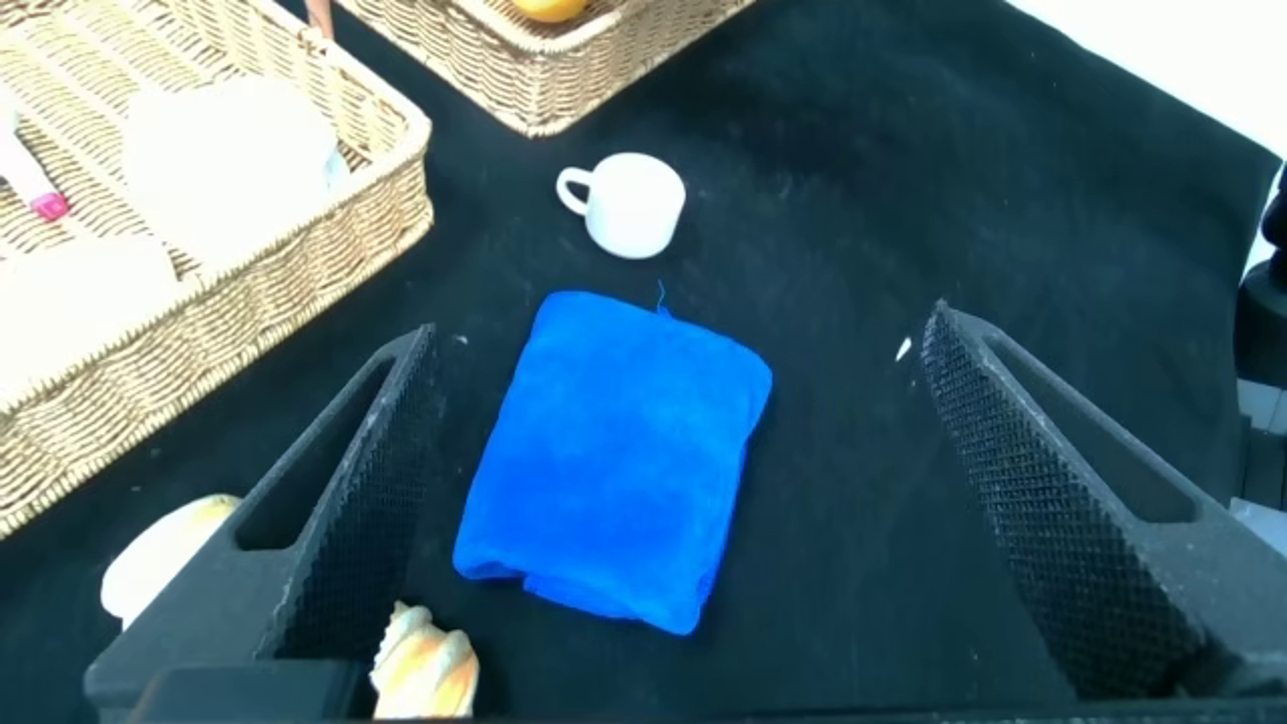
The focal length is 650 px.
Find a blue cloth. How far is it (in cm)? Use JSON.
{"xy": [614, 459], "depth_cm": 29.1}
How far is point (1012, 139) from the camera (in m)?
0.543
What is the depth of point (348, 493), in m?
0.082
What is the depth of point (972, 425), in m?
0.105
